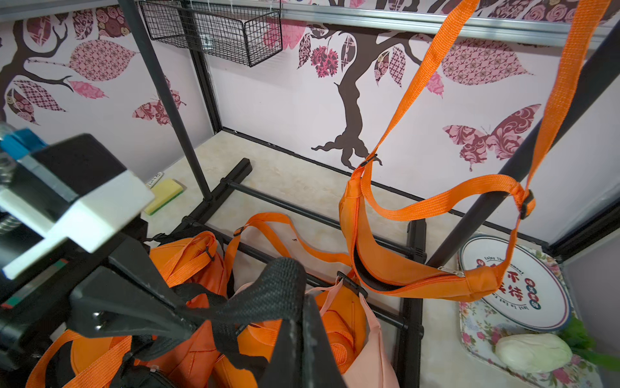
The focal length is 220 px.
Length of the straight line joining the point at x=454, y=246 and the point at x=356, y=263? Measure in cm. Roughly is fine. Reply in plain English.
Approximately 16cm.

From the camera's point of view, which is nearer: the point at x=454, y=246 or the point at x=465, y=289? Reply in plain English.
I'd say the point at x=465, y=289.

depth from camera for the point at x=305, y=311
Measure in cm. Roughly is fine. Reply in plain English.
Looks like 9cm.

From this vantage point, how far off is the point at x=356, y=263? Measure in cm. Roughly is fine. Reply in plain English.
It's 36cm away.

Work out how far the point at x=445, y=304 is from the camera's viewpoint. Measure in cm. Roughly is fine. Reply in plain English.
Roughly 48cm.

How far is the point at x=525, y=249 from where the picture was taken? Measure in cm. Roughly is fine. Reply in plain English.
Roughly 56cm.

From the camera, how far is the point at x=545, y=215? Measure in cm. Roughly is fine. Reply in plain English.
Estimated at 58cm.

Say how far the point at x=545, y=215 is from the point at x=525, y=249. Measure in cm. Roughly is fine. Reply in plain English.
About 11cm, straight-line.

